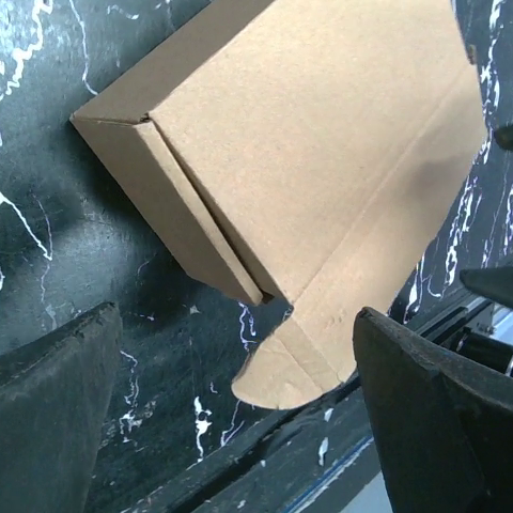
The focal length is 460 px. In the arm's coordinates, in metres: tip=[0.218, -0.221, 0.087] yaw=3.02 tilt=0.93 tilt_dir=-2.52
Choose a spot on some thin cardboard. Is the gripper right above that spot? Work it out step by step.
Thin cardboard: pixel (286, 134)
Spot straight below the gripper: (115, 264)
Gap right in the picture ≈ 0.042 m
Gap up in the picture ≈ 0.054 m
Picture right, in the arm's axes = (cos(yaw), sin(yaw)) = (cos(3.02), sin(3.02)) = (-0.993, 0.121)
Picture up, in the arm's axes = (-sin(yaw), cos(yaw)) = (-0.121, -0.993)
Move = gap right × picture right + gap up × picture up = 0.042 × (-0.993, 0.121) + 0.054 × (-0.121, -0.993) = (-0.048, -0.049) m
Goal = tip + move = (0.218, -0.221) + (-0.048, -0.049) = (0.170, -0.270) m
Length of the move = √((-0.048)² + (-0.049)²) = 0.069 m
Lined up (within 0.02 m)? 0.069 ≥ 0.02, so no
